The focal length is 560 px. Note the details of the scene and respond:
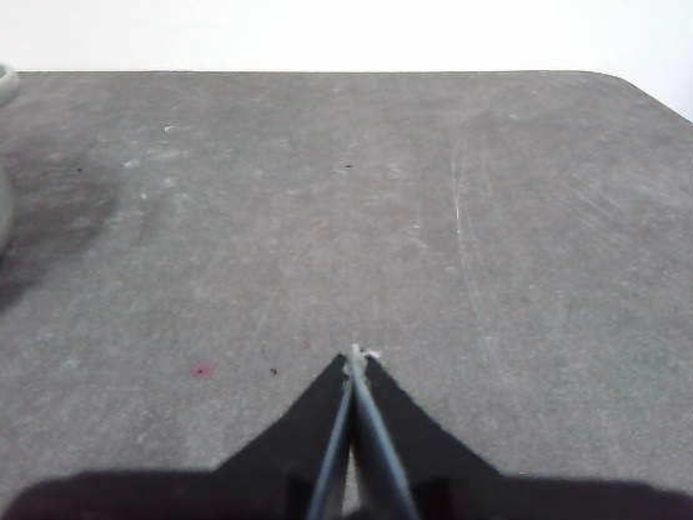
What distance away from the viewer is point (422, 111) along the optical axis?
0.620 m

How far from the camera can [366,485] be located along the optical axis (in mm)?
107

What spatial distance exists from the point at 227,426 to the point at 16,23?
2.099 feet

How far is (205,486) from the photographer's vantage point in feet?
0.183

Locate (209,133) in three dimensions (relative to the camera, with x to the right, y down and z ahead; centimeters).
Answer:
(-13.4, -12.4, 55.3)

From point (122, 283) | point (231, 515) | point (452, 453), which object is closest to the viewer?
point (231, 515)

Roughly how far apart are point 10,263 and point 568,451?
1.129 feet

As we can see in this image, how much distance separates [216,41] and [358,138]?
10.70 inches

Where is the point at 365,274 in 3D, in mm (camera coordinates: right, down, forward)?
(12, 9, 362)

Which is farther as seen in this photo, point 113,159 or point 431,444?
point 113,159

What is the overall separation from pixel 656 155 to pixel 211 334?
45.0 cm

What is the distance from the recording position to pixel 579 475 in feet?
0.796

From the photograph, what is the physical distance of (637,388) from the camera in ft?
0.934

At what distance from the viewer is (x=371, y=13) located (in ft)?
2.270

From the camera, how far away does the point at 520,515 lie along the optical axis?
0.175 feet

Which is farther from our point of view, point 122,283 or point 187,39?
point 187,39

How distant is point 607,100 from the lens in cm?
66.5

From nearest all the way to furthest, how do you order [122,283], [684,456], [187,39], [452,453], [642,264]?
[452,453], [684,456], [122,283], [642,264], [187,39]

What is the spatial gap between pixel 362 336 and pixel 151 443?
0.389ft

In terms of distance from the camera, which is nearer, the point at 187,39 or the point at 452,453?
the point at 452,453

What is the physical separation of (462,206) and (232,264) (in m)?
0.186

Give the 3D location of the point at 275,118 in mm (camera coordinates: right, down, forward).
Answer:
(-75, -149, 594)

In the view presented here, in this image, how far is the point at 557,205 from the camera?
1.459 feet
